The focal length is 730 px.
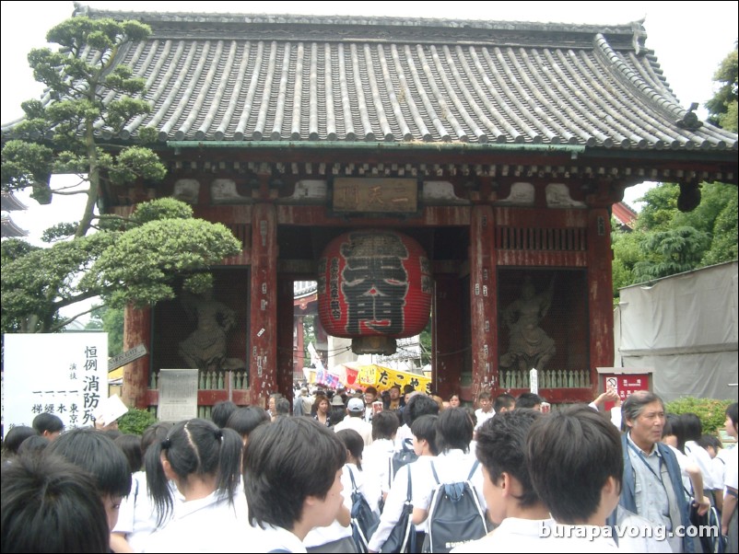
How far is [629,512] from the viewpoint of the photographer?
3465 mm

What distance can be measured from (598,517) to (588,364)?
10.1m

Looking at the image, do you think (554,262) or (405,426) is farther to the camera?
(554,262)

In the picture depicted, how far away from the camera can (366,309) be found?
38.0 feet

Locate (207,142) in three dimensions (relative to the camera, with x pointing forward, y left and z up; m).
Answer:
(10.05, 2.22, 1.85)

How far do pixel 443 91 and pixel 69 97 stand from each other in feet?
21.3

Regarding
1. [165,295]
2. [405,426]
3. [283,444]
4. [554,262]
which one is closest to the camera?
[283,444]

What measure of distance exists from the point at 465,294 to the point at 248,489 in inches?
487

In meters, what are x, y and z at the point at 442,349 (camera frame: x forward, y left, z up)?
(14.91, -1.49, -1.47)

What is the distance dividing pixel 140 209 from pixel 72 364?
3060 millimetres

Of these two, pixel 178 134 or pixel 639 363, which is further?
pixel 639 363

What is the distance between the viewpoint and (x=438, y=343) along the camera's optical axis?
1498 cm

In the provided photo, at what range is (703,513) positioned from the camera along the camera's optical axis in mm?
4480

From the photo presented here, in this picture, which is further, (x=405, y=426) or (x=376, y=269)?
(x=376, y=269)

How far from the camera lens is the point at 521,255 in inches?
467

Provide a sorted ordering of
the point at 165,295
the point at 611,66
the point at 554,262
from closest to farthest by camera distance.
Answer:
the point at 165,295
the point at 554,262
the point at 611,66

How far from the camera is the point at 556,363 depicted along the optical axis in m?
12.9

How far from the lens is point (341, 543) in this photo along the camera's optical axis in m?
3.13

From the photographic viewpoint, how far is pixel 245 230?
11703mm

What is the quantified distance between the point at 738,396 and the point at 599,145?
903cm

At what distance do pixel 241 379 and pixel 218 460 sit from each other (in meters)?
9.48

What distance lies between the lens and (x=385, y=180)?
11.6m

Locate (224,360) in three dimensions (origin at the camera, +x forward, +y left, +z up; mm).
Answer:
(12469, 2468, -1418)
